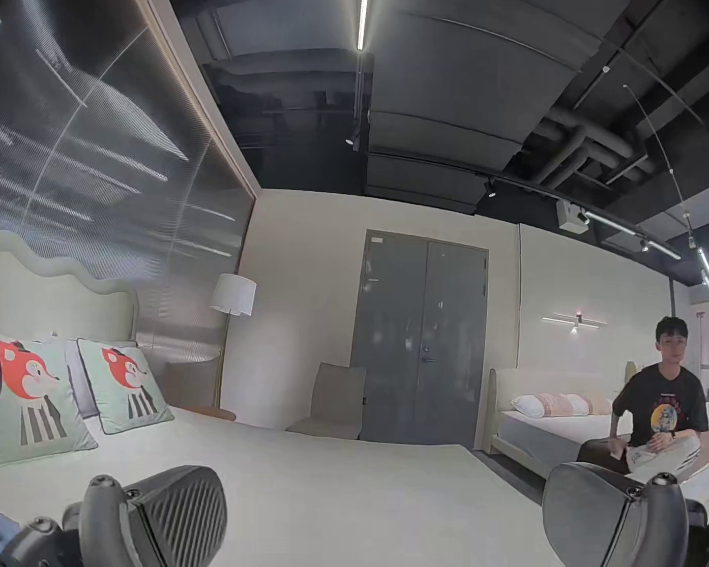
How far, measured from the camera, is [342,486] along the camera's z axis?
735 millimetres

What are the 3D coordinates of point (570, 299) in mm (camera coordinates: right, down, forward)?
(2760, 119, 3025)

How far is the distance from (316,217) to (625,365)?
4.70 meters

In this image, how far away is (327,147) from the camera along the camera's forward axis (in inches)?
141.65

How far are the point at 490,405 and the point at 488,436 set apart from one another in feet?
1.16

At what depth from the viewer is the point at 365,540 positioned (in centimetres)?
45.7

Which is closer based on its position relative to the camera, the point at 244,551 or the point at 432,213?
the point at 244,551

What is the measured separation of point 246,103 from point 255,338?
289.0 centimetres

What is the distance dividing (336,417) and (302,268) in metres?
1.74

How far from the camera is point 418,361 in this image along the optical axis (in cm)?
290.1

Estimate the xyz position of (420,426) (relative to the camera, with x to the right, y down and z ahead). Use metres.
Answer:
(0.683, 1.502, 2.723)

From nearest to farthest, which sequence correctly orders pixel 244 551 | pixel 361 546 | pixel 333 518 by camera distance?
pixel 244 551 → pixel 361 546 → pixel 333 518

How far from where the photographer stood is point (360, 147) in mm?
2653

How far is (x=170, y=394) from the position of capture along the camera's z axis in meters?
1.87

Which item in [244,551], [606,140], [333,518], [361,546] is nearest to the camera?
[244,551]

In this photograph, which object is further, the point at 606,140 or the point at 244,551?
the point at 606,140

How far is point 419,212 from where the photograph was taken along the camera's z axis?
3.33 metres

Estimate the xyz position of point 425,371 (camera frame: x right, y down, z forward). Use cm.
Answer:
(74.2, 92.0, 287.4)

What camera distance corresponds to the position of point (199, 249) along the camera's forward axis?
7.664 feet

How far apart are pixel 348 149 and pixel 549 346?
11.610ft

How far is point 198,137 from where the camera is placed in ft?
6.58

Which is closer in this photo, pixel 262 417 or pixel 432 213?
pixel 262 417

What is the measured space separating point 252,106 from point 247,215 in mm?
1467
